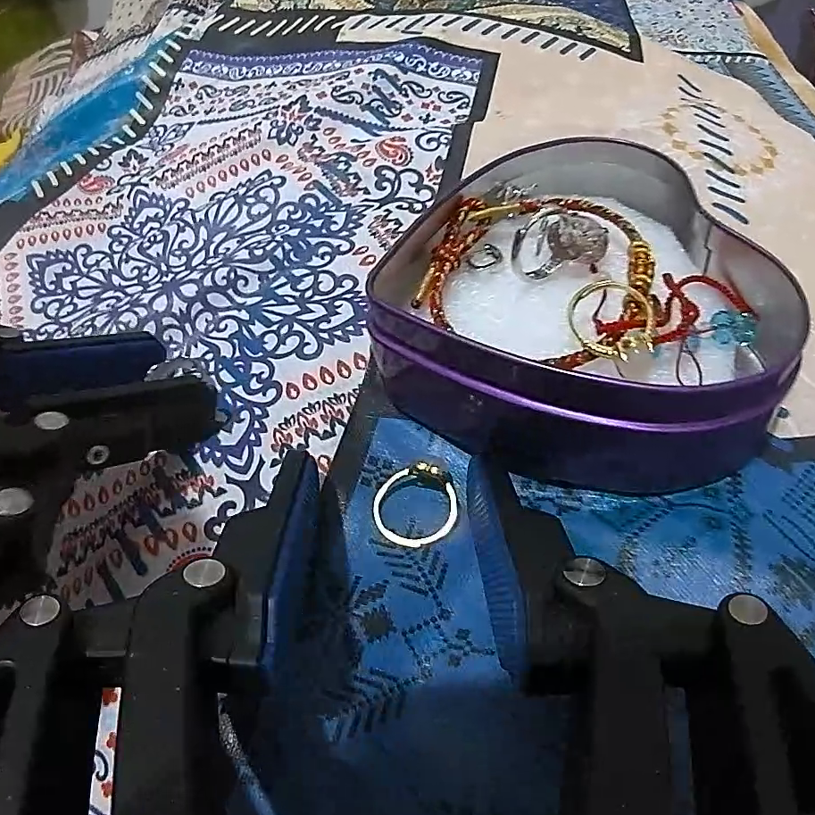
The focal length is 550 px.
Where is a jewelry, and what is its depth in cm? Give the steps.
Position in the image: (425, 474)
Edges: (375, 527), (454, 487)
Span in the image = √((454 - 375)² + (527 - 487)²) = 89 px
Real span ≈ 2.0 cm
Distance = focal length · real span / span in the image = 550 · 2.0 / 89 = 12.4 cm
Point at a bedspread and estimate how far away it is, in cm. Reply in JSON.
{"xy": [311, 70], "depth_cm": 25.1}
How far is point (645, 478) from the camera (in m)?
0.100
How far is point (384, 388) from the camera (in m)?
0.138
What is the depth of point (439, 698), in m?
0.090
